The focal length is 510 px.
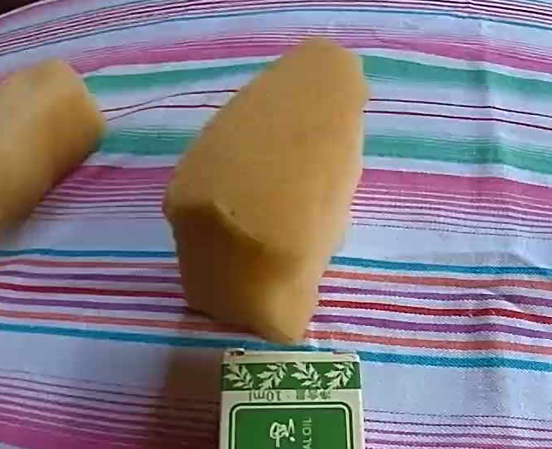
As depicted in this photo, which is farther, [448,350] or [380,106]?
[380,106]

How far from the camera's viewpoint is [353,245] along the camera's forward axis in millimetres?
157

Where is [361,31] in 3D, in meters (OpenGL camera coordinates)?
(0.039, 0.094, -0.228)

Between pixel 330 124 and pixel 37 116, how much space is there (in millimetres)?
114

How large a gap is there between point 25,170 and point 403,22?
0.18 metres

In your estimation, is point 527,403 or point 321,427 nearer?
point 321,427

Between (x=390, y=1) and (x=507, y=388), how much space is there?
7.99 inches

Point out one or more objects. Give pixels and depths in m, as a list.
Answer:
- yellow sponge [269, 198]: 0.100 m

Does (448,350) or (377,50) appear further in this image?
(377,50)

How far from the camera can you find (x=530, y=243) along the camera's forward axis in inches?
5.89

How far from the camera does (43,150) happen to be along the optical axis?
0.577ft

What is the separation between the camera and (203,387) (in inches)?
5.32

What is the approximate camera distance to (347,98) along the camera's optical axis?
0.12 m

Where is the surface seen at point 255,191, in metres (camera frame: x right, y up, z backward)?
(-0.004, 0.007, -0.100)

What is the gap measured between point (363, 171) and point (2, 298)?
0.14 meters

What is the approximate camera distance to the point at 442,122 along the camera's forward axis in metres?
0.18

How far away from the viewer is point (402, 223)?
160 mm

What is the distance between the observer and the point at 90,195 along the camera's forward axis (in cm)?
18.6
